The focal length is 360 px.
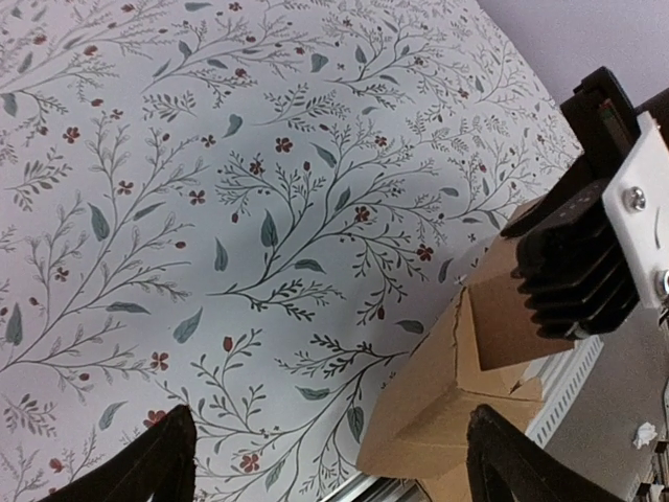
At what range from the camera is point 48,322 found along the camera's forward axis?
0.21m

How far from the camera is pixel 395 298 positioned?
31.6 centimetres

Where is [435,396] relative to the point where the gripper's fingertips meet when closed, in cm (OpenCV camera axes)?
(3.8, 0.4, 2.9)

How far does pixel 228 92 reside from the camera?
311 mm

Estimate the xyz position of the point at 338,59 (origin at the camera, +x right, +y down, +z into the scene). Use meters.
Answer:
(0.008, -0.213, 0.370)

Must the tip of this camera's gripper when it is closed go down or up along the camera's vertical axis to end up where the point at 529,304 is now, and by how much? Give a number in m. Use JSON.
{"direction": "up", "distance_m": 0.036}

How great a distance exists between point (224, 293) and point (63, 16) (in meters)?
0.37

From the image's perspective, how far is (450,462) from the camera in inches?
5.65

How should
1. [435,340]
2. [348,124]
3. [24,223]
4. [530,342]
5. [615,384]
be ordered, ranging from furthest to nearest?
[615,384]
[348,124]
[24,223]
[435,340]
[530,342]

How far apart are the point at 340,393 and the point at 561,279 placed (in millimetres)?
236

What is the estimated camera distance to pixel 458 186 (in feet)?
1.25

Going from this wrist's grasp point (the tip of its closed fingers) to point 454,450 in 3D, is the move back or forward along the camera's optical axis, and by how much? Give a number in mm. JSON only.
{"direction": "forward", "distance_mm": 43}

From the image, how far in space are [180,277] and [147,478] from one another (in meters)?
0.20

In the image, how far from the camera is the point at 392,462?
144mm

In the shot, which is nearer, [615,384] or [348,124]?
[348,124]

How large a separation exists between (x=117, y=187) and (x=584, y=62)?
0.76 metres

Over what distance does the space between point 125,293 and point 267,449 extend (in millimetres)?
161

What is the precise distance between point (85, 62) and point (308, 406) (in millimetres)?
386

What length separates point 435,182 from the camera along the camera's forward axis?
0.37 meters

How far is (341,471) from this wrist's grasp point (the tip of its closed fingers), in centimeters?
21.3

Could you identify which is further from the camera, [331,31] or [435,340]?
[331,31]

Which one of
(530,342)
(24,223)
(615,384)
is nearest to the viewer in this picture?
(530,342)

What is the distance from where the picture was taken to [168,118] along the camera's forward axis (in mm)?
284

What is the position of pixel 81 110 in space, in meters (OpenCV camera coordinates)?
(-0.229, -0.124, 0.255)

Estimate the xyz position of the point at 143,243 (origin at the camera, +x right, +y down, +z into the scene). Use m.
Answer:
(-0.146, -0.002, 0.252)

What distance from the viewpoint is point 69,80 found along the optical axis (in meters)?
0.26

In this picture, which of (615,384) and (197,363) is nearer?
(197,363)
